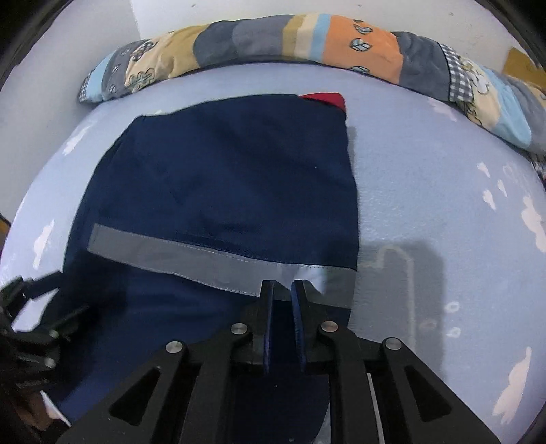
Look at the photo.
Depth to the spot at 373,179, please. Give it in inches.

approx. 7.2 inches

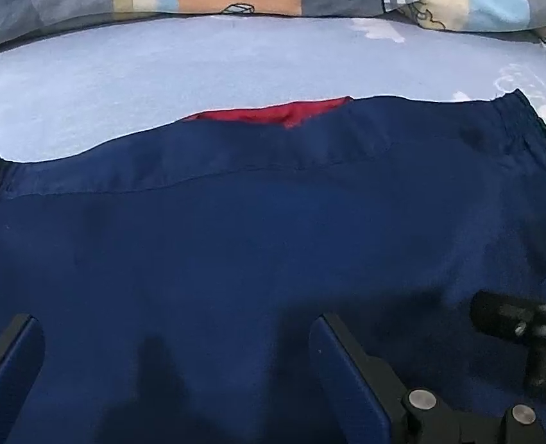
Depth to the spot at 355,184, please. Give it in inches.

approx. 9.1 inches

